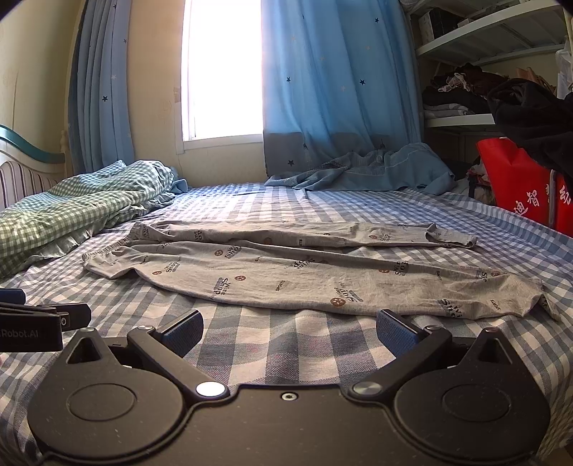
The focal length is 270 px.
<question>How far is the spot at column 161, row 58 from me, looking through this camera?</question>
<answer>About 47 inches.</answer>
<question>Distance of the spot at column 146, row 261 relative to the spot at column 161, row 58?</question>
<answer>About 58 inches.</answer>
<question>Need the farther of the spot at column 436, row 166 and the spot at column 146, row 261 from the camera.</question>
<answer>The spot at column 436, row 166.</answer>
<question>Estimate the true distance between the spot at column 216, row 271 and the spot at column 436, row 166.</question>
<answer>About 45 inches.</answer>
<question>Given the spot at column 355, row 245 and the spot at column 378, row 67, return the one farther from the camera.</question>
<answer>The spot at column 378, row 67.</answer>
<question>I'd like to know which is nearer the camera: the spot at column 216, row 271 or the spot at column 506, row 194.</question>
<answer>The spot at column 216, row 271.</answer>
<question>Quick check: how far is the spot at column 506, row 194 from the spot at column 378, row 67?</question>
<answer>About 46 inches.</answer>
